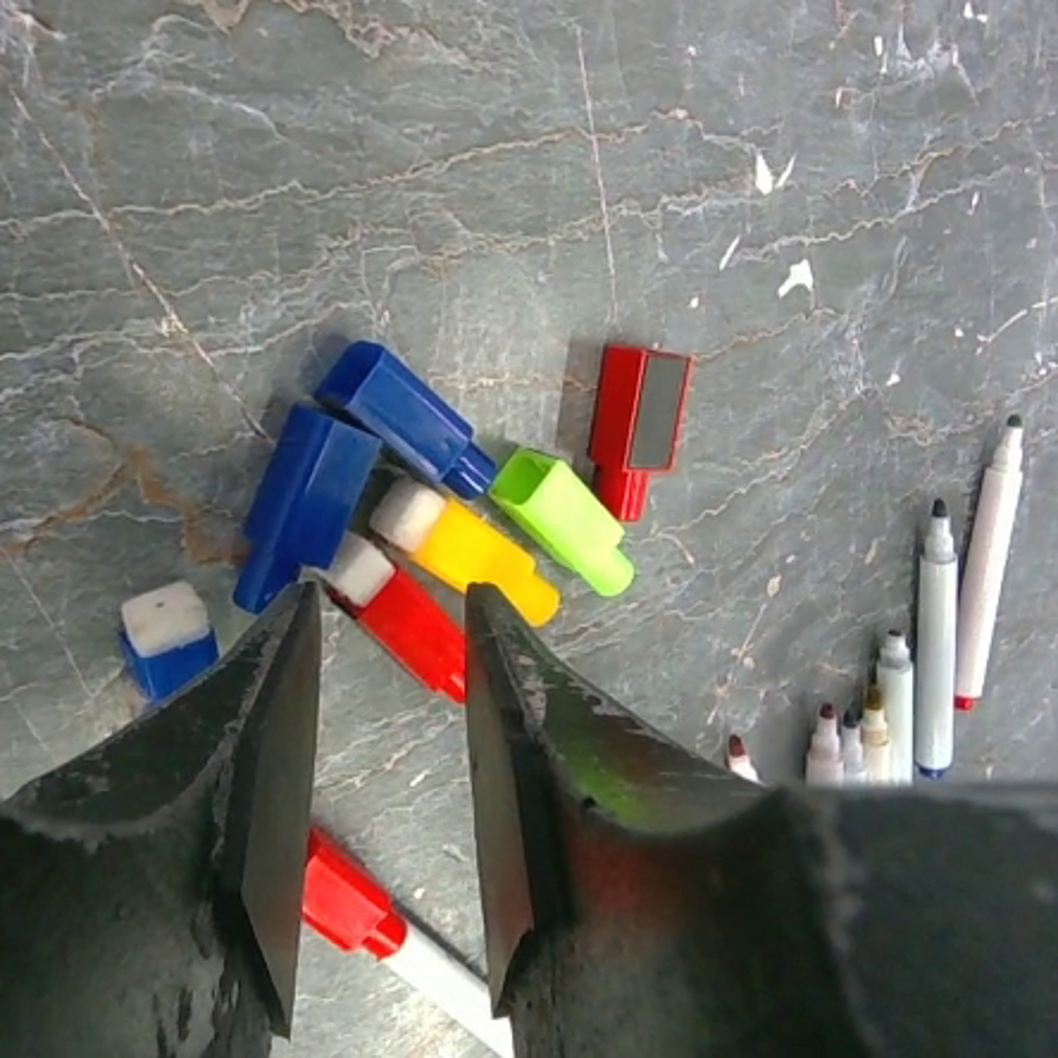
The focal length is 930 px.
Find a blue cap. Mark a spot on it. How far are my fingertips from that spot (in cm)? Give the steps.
Where the fingertips would meet: pixel (390, 605), depth ≈ 14.9 cm
Blue cap: pixel (368, 384), depth ≈ 14.5 cm
Ahead = object depth − fingertip depth = 14.5 − 14.9 = -0.4 cm
Right of the fingertips ≈ -0.3 cm
Down from the fingertips ≈ -3.5 cm
Total distance = √(ahead² + right² + down²) = √((-0.4)² + (-0.3)² + (-3.5)²) = 3.5 cm
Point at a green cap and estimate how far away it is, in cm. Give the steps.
Pixel: (537, 487)
Opposite edges: (545, 546), (592, 495)
Size in pixels = √((592 − 545)² + (546 − 495)²) = 69 px
Real size ≈ 1.3 cm
Depth = focal length × real size / size in pixels = 930 × 1.3 / 69 = 17.5 cm
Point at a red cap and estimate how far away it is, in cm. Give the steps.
Pixel: (346, 904)
Opposite edges: (318, 929), (368, 875)
Size in pixels = √((368 − 318)² + (929 − 875)²) = 74 px
Real size ≈ 1.3 cm
Depth = focal length × real size / size in pixels = 930 × 1.3 / 74 = 16.3 cm
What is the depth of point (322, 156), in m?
0.146
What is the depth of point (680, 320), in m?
0.190
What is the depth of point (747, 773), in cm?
22.5
